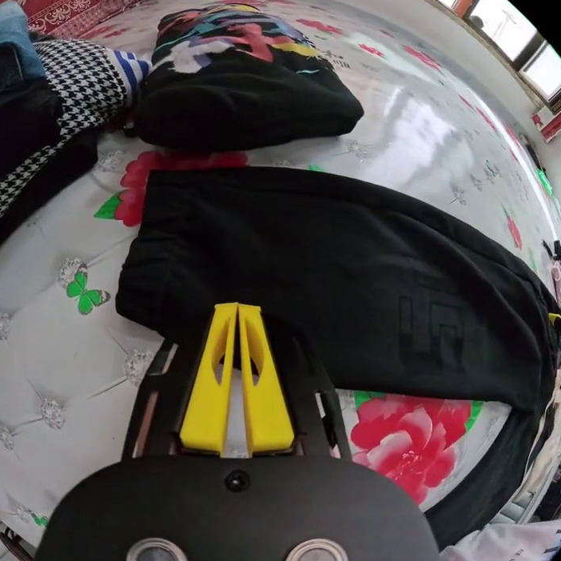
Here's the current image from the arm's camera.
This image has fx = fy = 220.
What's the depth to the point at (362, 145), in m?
0.28 m

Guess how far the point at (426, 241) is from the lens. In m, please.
0.24 m

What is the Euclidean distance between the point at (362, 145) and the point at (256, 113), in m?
0.17 m

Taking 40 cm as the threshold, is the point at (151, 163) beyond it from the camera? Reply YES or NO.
NO

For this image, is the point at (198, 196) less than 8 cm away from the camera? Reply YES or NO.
NO

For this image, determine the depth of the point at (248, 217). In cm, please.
21 cm

